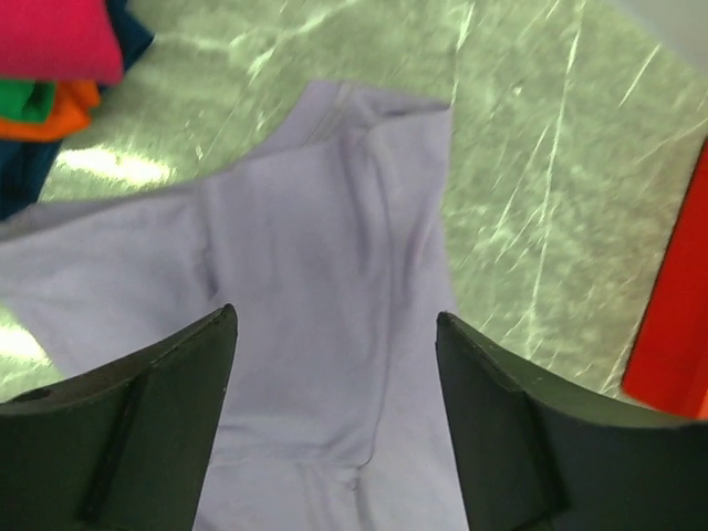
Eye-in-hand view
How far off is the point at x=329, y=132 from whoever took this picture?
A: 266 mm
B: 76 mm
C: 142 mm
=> A
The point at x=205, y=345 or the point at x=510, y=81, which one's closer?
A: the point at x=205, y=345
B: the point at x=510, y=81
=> A
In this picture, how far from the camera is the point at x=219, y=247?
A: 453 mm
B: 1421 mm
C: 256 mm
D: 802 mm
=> C
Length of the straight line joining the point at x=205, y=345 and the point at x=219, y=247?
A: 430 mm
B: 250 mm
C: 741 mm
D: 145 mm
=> D
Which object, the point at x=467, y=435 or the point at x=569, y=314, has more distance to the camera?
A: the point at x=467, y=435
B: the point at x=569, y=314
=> B
